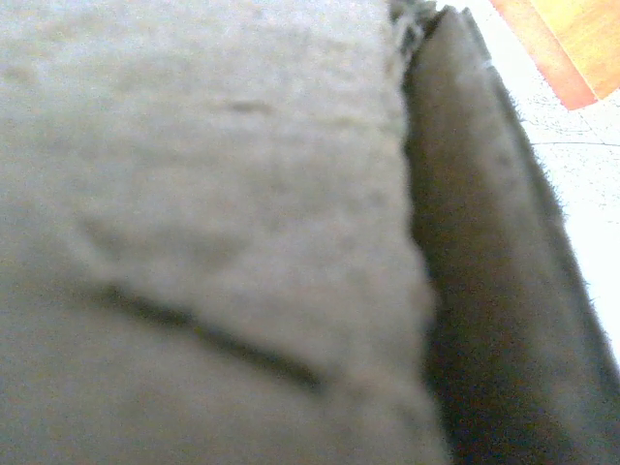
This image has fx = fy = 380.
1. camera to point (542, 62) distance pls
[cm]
The depth is 17.2 cm.
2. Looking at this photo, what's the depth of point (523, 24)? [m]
Maybe 0.167 m.
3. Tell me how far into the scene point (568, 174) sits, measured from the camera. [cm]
Maybe 18.3 cm.
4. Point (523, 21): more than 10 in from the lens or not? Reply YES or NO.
NO
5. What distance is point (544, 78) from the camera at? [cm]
It's roughly 17.7 cm from the lens.
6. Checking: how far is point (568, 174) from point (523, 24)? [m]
Looks like 0.073 m.
